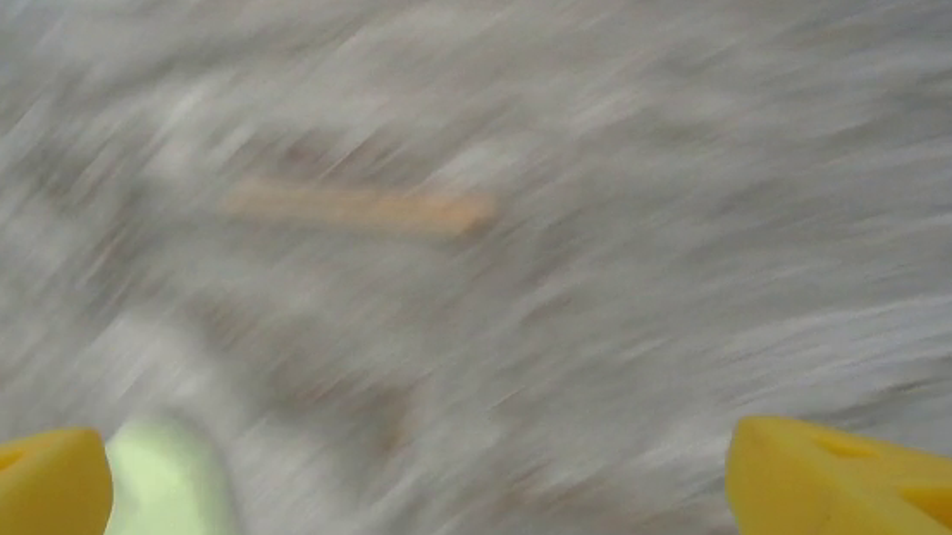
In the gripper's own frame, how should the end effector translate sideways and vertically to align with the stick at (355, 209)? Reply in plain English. You'd move 27 millimetres left and 72 millimetres down.
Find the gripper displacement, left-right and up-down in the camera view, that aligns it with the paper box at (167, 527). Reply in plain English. 98 millimetres left and 162 millimetres down, roughly.
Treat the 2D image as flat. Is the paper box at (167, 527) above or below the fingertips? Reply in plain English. The paper box at (167, 527) appears below the fingertips in the 2D image.
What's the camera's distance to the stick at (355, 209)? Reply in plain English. 329 millimetres.
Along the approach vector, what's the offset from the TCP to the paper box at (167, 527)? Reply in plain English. 118 millimetres.
